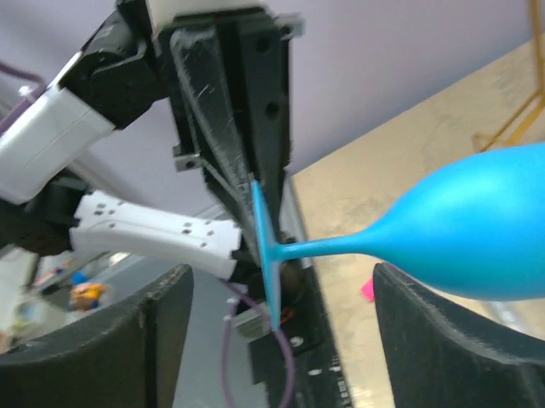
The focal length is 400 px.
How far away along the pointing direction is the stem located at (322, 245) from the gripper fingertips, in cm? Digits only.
3.8
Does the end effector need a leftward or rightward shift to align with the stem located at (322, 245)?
right
